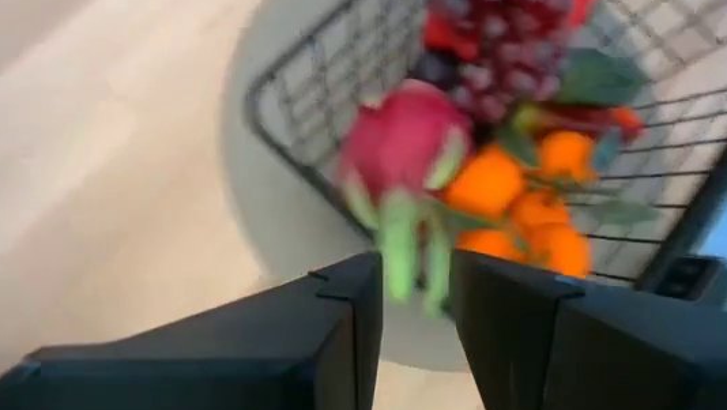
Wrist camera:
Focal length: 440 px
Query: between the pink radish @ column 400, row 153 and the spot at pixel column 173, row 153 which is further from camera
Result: The spot at pixel column 173, row 153.
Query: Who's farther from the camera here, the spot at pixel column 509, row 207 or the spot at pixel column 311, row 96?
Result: The spot at pixel column 311, row 96.
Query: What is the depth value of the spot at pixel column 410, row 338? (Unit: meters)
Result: 0.333 m.
